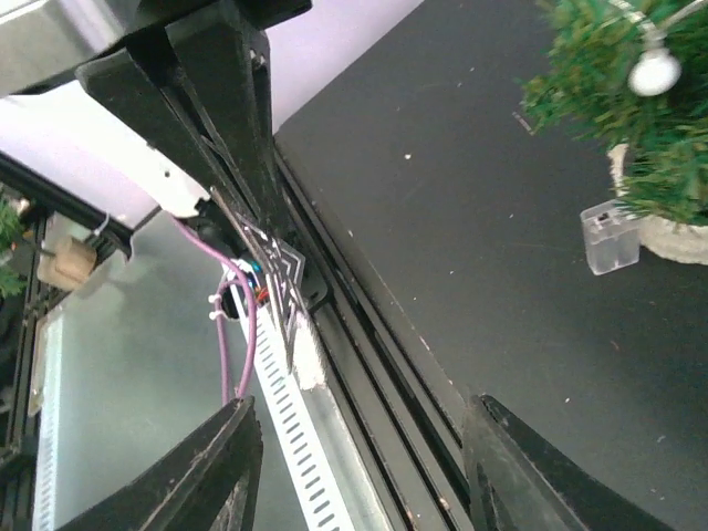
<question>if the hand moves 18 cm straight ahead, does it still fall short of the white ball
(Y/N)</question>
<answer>N.</answer>
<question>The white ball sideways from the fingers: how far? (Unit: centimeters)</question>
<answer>Right 11.6 cm.</answer>
